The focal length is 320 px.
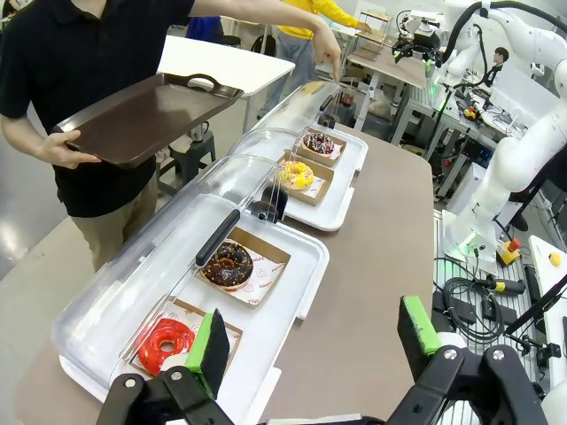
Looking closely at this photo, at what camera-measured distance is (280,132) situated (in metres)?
0.59

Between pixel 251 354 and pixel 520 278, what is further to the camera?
pixel 520 278

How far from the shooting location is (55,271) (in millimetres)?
1331

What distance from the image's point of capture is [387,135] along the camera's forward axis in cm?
272.4

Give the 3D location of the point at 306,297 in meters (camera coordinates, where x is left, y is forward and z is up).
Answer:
(-0.041, 0.535, -0.138)

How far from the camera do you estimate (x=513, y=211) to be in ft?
6.66

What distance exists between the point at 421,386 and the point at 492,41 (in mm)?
4240

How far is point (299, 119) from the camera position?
63.8cm

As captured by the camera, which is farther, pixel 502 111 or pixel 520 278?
pixel 502 111

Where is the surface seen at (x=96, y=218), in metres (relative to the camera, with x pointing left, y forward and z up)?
(0.493, 0.750, -0.003)

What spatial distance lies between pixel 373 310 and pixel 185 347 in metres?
0.35

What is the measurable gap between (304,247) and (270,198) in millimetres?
116

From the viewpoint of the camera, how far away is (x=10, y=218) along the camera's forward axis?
4.714 feet

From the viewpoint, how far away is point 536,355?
694 millimetres

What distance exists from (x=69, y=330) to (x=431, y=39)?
99.7cm

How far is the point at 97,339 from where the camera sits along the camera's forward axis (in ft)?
1.34

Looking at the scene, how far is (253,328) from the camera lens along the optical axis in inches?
19.42

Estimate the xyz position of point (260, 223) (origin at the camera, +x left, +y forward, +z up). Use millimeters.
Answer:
(46, 641, -13)

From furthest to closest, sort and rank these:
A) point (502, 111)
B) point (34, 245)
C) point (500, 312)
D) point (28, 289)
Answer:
1. point (502, 111)
2. point (34, 245)
3. point (28, 289)
4. point (500, 312)

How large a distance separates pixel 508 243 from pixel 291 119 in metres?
0.94

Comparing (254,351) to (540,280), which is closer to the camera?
(254,351)

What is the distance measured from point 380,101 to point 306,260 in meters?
2.59

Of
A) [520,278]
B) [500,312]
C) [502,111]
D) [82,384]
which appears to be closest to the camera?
[82,384]
